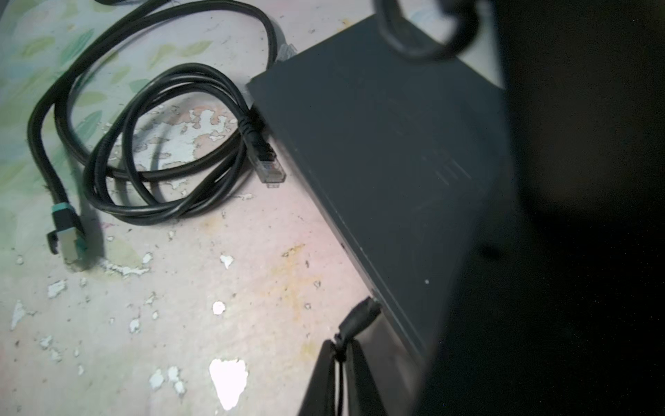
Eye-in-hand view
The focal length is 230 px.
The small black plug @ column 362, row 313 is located 2.0cm from the end effector's fingertips.
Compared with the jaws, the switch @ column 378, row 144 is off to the right.
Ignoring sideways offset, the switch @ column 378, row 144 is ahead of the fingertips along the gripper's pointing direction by 5.6cm.
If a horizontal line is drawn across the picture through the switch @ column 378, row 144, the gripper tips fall below it.
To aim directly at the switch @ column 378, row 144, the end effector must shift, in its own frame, up.
